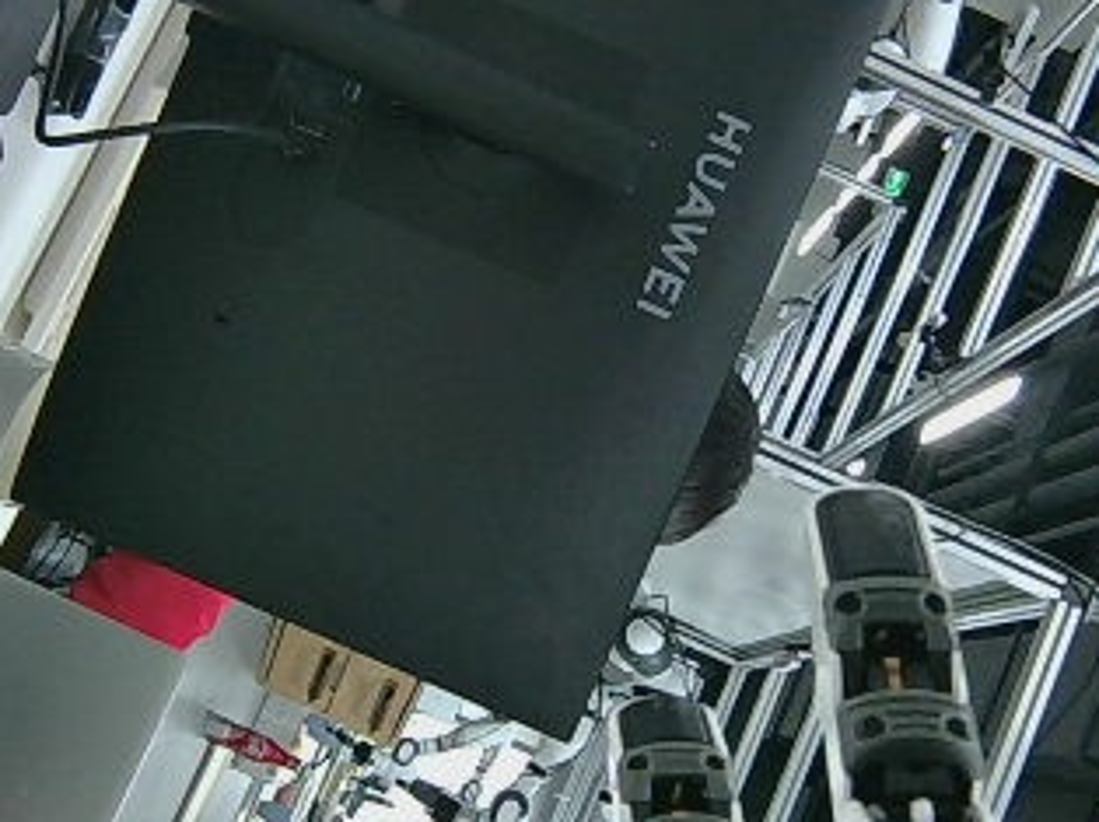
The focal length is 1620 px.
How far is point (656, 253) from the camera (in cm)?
79.7
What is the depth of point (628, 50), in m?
0.80
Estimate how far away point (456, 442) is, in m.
0.80
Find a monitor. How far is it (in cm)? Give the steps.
Position in the image: (397, 365)
Edges: (214, 9), (775, 255)
Size in the image = sqrt((775 - 214)^2 + (255 - 9)^2) = 613 px
Real size ≈ 28.9 cm
Distance from the camera = focal length * real size / size in the image = 1620 * 28.9 / 613 = 76.4 cm
